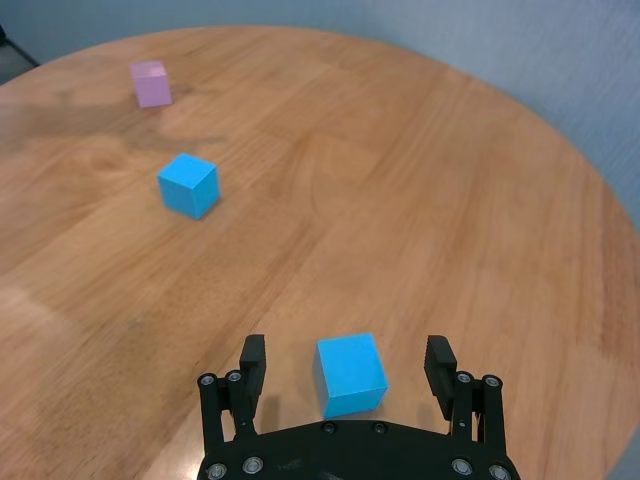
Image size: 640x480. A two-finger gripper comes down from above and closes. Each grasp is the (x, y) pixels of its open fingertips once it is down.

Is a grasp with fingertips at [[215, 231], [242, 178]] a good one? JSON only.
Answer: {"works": false, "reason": "slips"}

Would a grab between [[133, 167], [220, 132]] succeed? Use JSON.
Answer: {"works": false, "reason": "misses"}

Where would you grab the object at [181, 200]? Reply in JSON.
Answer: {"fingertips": [[131, 213], [226, 167]]}

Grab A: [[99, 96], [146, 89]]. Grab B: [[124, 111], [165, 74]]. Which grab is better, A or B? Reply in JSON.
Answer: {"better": "B", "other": "finger_hits_object"}

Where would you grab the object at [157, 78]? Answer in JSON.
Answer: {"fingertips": [[124, 95], [179, 89]]}

